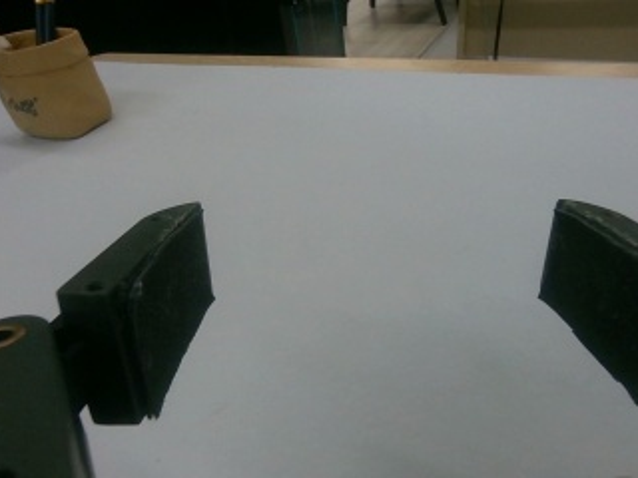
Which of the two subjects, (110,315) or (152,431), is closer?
(110,315)

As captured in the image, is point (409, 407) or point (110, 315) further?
point (409, 407)

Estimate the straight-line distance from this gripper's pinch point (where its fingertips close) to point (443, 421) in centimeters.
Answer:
7.3

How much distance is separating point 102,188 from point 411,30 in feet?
10.610

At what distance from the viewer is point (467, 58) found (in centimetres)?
149.1

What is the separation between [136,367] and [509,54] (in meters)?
1.641

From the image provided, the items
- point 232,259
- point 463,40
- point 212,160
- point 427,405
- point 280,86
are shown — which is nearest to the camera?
point 427,405

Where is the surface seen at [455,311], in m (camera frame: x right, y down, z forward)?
(0.059, 0.031, 0.183)

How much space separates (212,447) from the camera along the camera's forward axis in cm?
15.5

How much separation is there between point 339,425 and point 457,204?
0.468ft

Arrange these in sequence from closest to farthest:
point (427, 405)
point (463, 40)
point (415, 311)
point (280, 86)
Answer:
point (427, 405) < point (415, 311) < point (280, 86) < point (463, 40)

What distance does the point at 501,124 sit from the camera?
0.308 metres

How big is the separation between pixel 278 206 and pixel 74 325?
201 millimetres

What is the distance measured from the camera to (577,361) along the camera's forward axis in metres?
0.155

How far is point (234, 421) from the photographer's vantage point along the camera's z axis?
0.531 ft

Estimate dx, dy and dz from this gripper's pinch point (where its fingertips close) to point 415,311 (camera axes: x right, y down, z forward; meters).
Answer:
(0.026, 0.025, 0.076)

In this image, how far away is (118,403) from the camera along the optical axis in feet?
0.245

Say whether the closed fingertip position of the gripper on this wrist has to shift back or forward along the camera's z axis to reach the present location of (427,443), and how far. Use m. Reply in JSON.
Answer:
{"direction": "forward", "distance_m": 0.031}

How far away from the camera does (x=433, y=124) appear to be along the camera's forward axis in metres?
0.324

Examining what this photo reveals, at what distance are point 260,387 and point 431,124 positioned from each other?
238mm

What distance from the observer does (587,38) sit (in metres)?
1.298

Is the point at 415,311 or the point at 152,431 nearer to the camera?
the point at 152,431

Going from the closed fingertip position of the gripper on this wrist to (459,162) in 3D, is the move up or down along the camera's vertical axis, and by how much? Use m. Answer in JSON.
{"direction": "up", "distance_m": 0.056}

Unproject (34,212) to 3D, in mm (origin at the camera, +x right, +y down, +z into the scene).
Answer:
(-190, -18, 302)

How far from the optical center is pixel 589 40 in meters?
1.298

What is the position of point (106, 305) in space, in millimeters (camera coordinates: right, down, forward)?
(-32, 10, 68)

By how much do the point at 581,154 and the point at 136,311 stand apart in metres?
0.279
